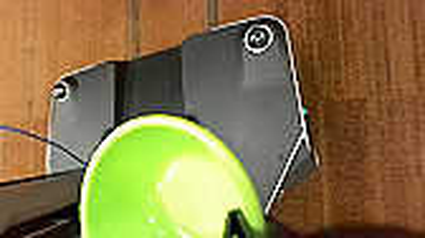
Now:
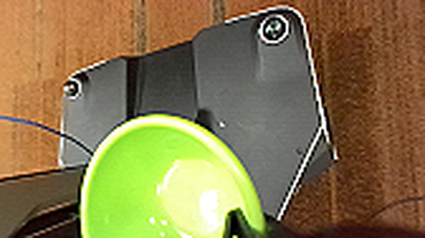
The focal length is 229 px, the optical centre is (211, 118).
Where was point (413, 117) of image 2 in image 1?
[408, 191]
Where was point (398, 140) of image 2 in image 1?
[393, 212]
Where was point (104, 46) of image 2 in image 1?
hidden
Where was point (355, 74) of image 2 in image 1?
[351, 143]
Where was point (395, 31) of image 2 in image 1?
[391, 103]
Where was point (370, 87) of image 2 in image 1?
[366, 157]
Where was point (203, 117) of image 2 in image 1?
hidden
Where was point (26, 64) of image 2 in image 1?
[17, 100]
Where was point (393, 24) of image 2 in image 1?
[388, 95]
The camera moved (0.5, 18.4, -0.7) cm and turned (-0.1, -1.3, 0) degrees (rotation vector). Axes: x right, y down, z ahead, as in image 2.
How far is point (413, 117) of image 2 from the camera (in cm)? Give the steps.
In image 1: (408, 191)
Lens distortion: small
Without the rotation = (408, 191) rotated by (0.1, 1.3, 0) degrees = (417, 192)
Disparity in y = 192 - 117 = 75 px
Pixels from centre = 192 - 118 = 74 px
Depth = (focal length · move down - pixels from centre · move ahead) / disparity = (229 · 18.4 - 74 · (-0.7)) / 75 = (4213.6 - (-51.8)) / 75 = 4265.4 / 75 = 56.9 cm
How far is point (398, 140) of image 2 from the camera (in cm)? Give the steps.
In image 1: (393, 212)
Lens distortion: small
Without the rotation = (393, 212) rotated by (0.1, 1.3, 0) degrees = (401, 213)
Disparity in y = 213 - 140 = 73 px
Pixels from centre = 213 - 118 = 95 px
Depth = (focal length · move down - pixels from centre · move ahead) / disparity = (229 · 18.4 - 95 · (-0.7)) / 73 = (4213.6 - (-66.5)) / 73 = 4280.1 / 73 = 58.6 cm
